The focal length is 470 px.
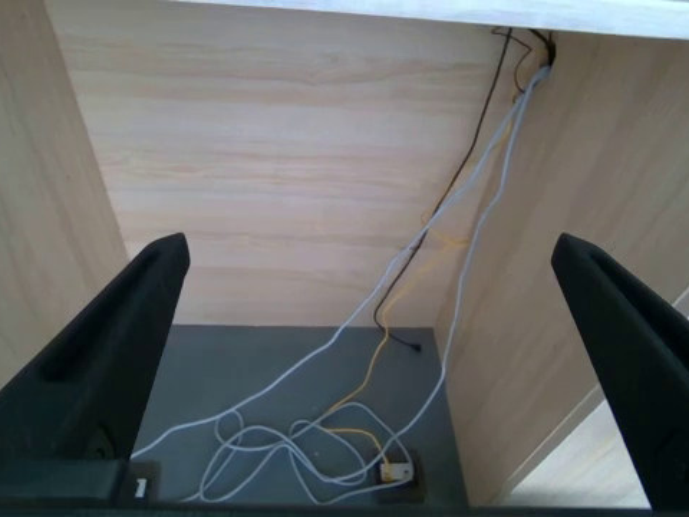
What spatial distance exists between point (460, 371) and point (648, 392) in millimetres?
972

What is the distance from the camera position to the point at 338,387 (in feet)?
3.526

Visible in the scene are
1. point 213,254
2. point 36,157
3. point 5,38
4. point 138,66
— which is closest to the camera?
point 5,38

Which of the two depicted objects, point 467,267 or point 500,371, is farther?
point 467,267

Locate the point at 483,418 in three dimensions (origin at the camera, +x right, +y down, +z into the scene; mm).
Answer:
(258, 301, 907)

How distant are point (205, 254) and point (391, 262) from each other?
38.5cm

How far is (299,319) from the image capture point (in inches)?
45.57

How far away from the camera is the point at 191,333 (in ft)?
3.706

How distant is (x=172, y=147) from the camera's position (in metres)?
0.830

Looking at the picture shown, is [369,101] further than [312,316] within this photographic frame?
No

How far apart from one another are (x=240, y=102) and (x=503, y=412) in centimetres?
67.3

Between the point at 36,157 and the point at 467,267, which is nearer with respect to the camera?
the point at 36,157

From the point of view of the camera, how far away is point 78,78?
742mm

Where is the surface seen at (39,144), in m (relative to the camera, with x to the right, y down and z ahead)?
(-0.409, -0.152, 0.662)

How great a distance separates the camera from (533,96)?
2.518 feet

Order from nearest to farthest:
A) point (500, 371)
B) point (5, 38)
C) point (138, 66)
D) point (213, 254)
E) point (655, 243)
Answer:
1. point (655, 243)
2. point (5, 38)
3. point (138, 66)
4. point (500, 371)
5. point (213, 254)

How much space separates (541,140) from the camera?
74.3 centimetres

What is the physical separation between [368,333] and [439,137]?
0.516 m

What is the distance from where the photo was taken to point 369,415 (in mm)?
1039

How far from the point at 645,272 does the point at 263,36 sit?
0.583 m

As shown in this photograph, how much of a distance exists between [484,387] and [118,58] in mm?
816

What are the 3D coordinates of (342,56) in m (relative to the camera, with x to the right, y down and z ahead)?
(-0.003, -0.299, 0.746)

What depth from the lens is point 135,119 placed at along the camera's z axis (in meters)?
0.793
